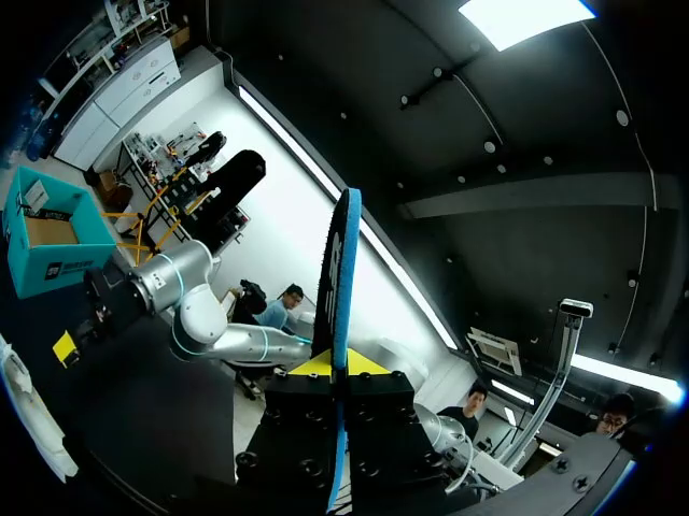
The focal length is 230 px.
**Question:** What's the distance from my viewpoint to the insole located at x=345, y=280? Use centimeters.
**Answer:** I'd say 9.5 centimeters.

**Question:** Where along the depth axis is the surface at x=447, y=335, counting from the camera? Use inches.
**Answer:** Roughly 157.3 inches from the viewpoint.

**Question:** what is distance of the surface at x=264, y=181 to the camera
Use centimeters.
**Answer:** It's about 296.4 centimeters away.

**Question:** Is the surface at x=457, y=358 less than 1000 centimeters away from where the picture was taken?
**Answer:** yep

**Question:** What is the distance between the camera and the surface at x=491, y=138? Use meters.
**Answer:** 1.552 meters from the camera.

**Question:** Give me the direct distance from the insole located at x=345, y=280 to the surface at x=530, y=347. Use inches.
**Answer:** It's about 153.9 inches.

